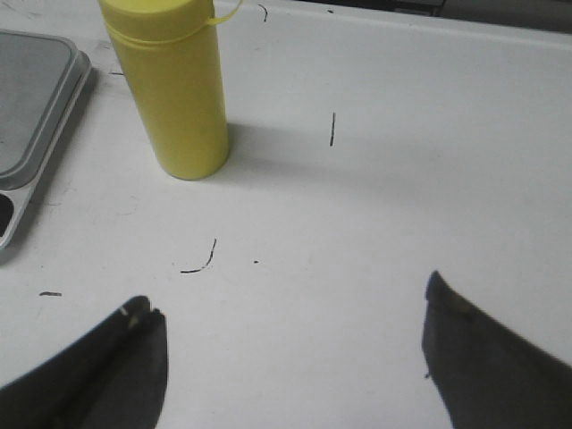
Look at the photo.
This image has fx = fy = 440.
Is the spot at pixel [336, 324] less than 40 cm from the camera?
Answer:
yes
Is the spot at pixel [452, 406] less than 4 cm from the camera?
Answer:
no
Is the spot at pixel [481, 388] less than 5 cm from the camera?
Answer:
no
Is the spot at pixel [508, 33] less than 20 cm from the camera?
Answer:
no
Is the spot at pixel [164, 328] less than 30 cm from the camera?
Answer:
yes
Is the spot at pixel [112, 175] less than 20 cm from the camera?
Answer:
no
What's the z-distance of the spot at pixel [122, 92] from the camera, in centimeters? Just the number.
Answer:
40.7
